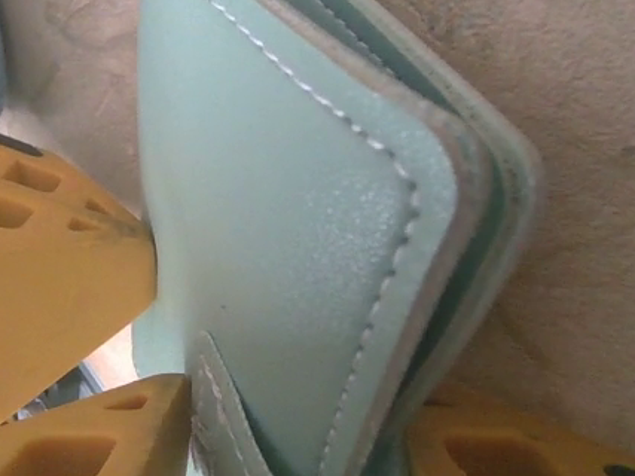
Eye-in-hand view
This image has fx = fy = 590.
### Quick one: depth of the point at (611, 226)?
0.069 m

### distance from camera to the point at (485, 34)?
0.069 m

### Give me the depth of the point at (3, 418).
0.098 m

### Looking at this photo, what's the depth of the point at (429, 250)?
0.044 m

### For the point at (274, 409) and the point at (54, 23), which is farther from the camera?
the point at (54, 23)

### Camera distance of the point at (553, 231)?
0.073 m

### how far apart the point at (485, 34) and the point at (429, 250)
0.038 m

